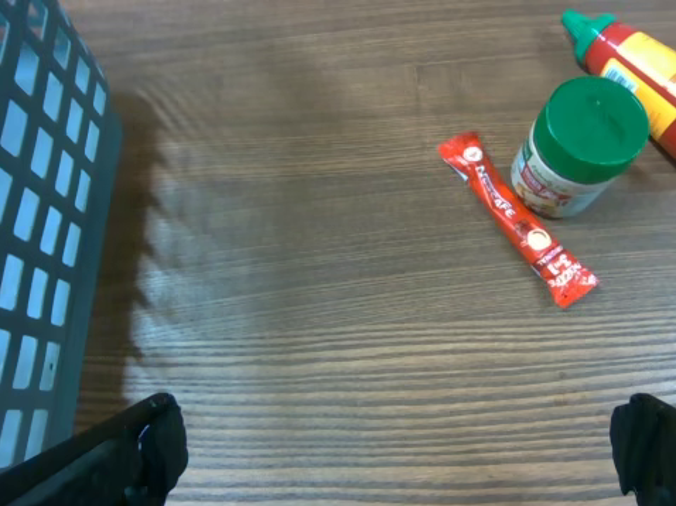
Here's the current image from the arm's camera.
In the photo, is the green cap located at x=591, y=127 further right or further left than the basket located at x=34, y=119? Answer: Right.
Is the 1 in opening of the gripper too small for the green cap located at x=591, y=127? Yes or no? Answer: Yes.
